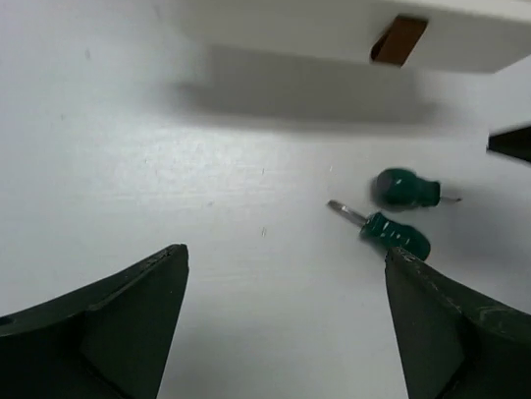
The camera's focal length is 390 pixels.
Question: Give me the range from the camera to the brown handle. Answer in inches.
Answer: 9.0 inches

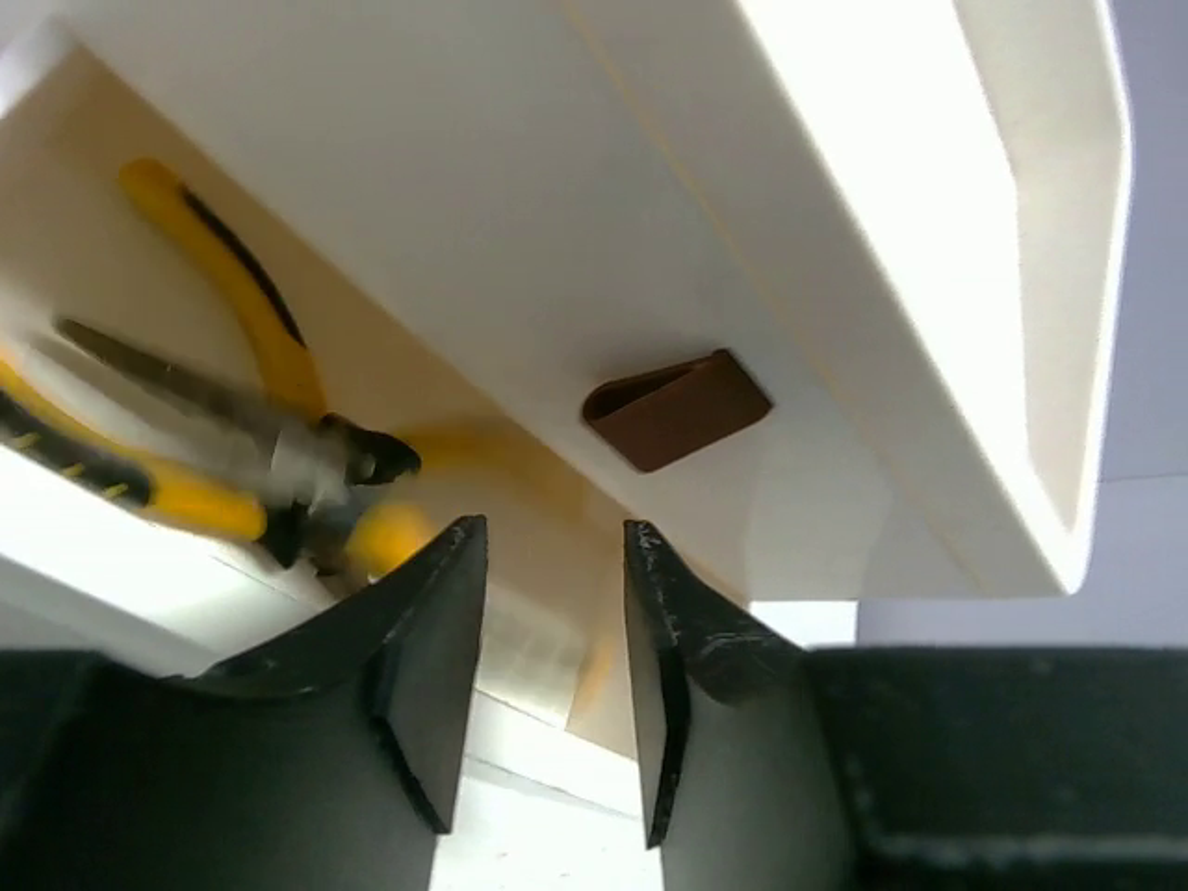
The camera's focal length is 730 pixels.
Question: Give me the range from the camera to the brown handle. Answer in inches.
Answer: 5.9 inches

